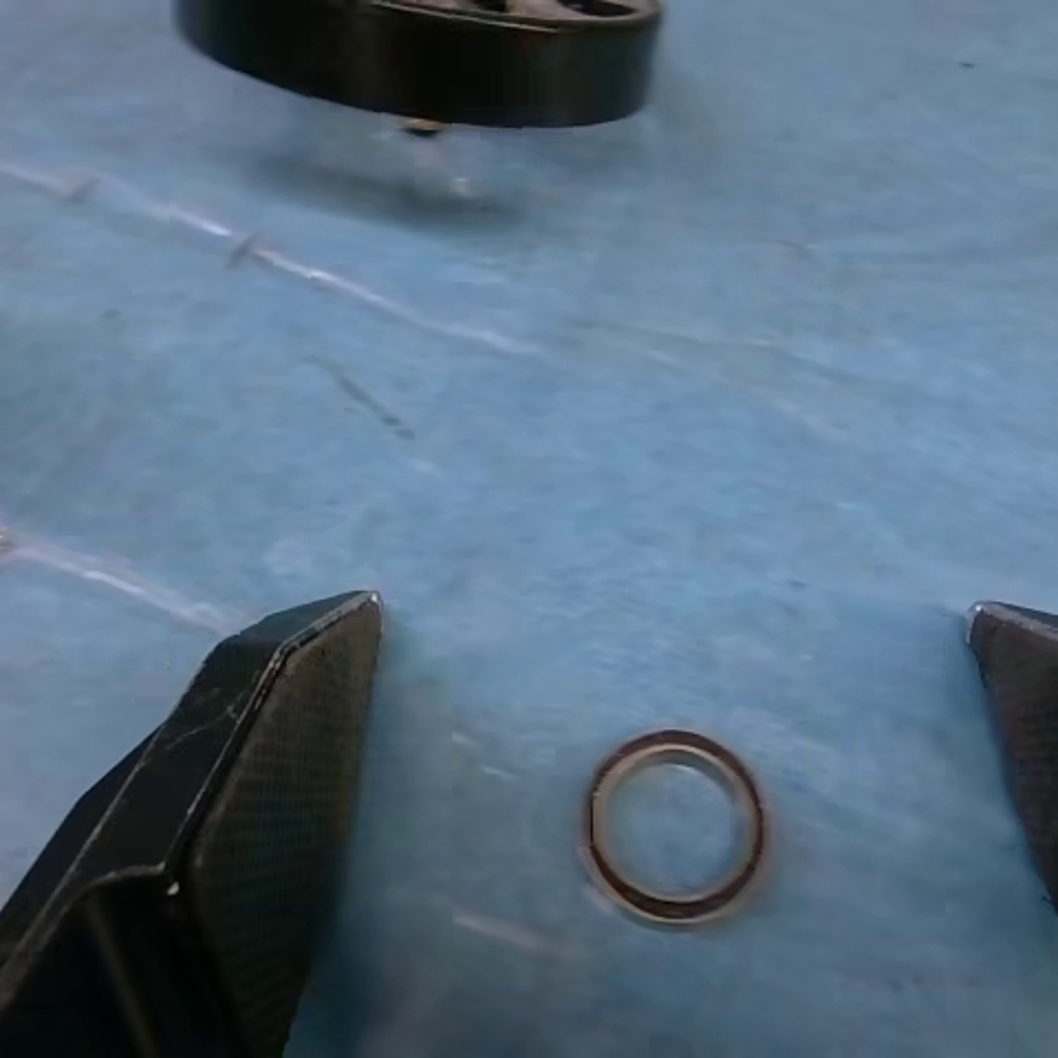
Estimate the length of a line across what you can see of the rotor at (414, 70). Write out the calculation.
Actual span ≈ 7.0 cm
Edges: (236, 70), (653, 70)
Span in the image = 653 − 236 = 417 px
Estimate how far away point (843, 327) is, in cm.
14.3
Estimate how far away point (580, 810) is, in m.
0.096
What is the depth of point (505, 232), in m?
0.152
